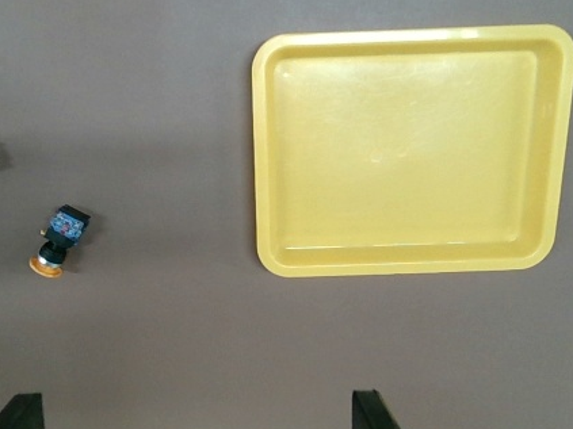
What's the yellow tray's width in cm? No need to be exact.
34 cm
